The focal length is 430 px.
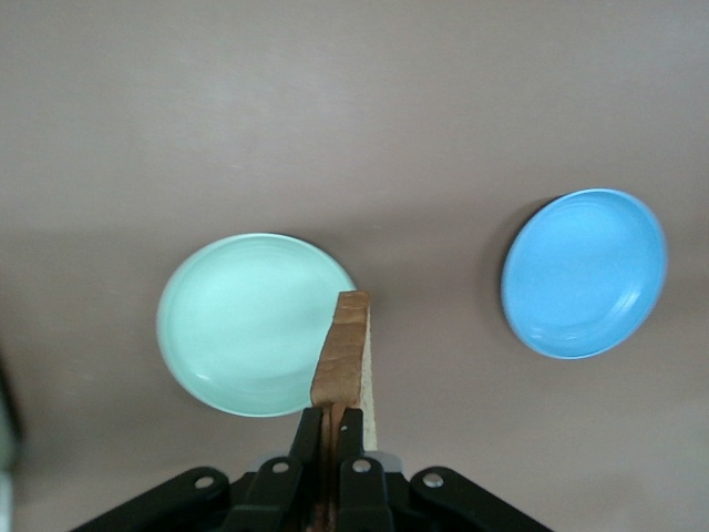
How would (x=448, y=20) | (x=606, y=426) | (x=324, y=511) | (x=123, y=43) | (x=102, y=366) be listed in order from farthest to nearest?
(x=606, y=426), (x=102, y=366), (x=448, y=20), (x=123, y=43), (x=324, y=511)

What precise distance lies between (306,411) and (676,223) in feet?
1.78

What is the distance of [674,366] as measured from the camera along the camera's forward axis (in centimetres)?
56.2

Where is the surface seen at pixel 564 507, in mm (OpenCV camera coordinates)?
(287, 329, 592)

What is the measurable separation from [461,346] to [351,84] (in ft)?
1.02

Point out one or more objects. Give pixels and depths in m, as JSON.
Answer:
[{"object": "toast", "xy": [346, 353], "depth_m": 0.183}]

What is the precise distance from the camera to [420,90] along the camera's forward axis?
1.396 ft

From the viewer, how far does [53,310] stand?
42.1cm

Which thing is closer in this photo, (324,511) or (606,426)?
(324,511)

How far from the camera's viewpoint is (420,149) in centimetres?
44.0

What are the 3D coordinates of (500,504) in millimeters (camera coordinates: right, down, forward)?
(33, 55, 100)

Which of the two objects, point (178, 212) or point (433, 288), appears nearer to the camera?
point (178, 212)

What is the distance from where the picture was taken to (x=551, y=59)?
1.438 ft

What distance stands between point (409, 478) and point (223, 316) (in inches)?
12.17

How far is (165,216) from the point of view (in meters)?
0.42

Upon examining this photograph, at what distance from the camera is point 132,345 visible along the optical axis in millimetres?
443

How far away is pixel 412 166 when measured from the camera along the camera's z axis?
0.44 m

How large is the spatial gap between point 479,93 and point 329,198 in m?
0.19
